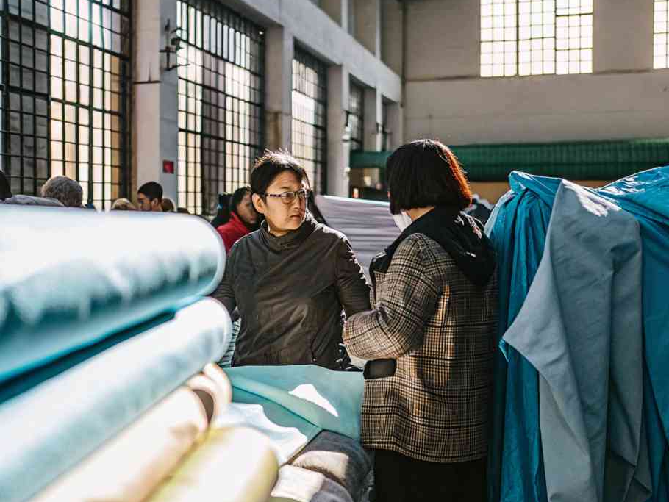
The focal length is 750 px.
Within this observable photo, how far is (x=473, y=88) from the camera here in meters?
26.1

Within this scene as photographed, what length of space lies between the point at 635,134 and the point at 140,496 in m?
26.4

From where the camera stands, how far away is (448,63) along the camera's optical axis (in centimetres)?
2640

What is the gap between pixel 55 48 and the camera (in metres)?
9.71

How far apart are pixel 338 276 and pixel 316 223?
241 millimetres

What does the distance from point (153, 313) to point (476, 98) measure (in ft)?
85.9

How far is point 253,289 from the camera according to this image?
2748 millimetres

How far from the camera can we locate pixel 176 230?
3.04 ft

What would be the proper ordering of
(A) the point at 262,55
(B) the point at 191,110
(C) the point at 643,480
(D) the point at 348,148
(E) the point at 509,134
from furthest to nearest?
(E) the point at 509,134 > (D) the point at 348,148 > (A) the point at 262,55 > (B) the point at 191,110 > (C) the point at 643,480

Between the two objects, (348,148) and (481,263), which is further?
(348,148)

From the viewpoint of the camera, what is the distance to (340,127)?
20.6 metres

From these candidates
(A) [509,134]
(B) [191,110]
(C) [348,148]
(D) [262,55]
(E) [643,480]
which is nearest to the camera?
(E) [643,480]

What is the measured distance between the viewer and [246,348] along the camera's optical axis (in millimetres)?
2713

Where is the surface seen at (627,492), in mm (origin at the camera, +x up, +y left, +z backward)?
(-637, -771, -1981)

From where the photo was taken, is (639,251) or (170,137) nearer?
(639,251)

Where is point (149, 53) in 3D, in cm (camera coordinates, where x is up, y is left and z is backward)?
(296, 277, -1131)

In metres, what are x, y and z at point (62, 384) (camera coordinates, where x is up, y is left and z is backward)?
(-0.12, 0.25, -0.69)

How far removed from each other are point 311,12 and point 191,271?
58.2 ft

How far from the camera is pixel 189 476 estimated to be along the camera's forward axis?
895 mm

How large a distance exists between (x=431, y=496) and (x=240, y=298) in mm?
1047

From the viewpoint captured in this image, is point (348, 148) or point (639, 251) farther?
point (348, 148)

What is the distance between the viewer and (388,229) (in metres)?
4.93

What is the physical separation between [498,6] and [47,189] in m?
23.6
